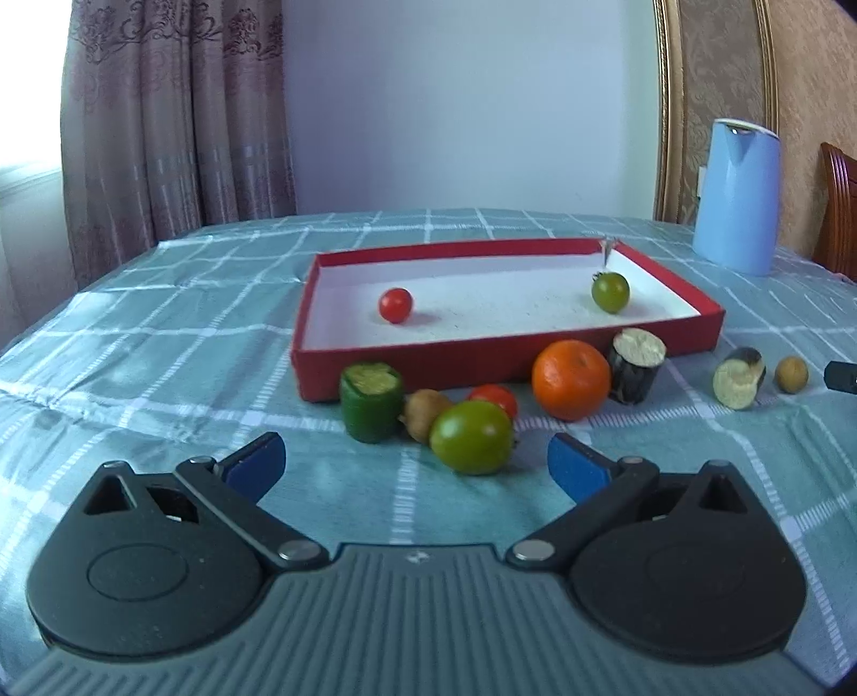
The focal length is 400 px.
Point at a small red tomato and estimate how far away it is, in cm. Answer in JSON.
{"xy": [394, 305], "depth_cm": 29.8}
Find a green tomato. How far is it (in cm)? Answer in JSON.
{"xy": [471, 436], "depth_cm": 15.8}
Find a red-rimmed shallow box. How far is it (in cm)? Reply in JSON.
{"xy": [489, 303], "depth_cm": 33.9}
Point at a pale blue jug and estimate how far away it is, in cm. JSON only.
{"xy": [739, 201], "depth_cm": 42.5}
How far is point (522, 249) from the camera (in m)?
0.401
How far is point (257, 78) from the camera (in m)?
1.088
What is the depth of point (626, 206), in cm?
106.8
